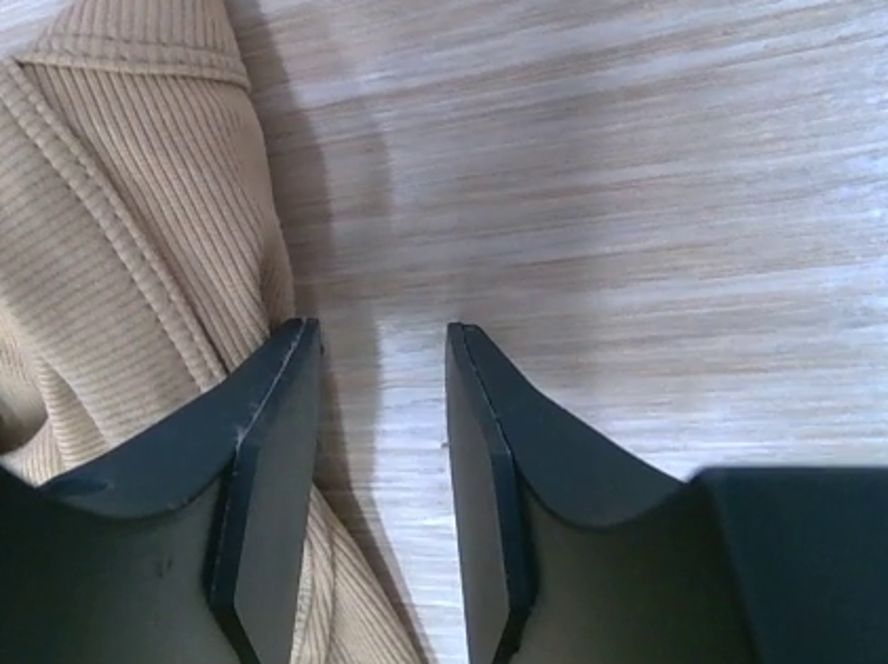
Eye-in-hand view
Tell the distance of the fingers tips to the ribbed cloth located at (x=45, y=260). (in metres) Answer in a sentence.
The distance separating the ribbed cloth located at (x=45, y=260) from the fingertips is 0.06 metres.

